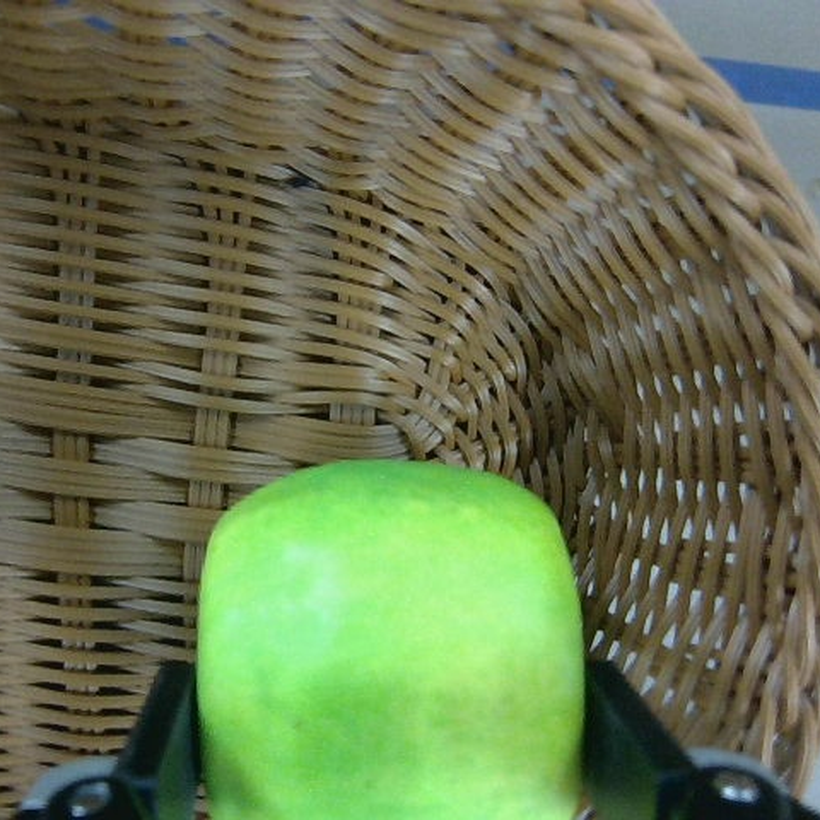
1. In the gripper frame, how far must I translate up or down so I'm aligned with the green apple @ (x=393, y=650)? Measure in millimeters. Digits only. Positive means down.
-22
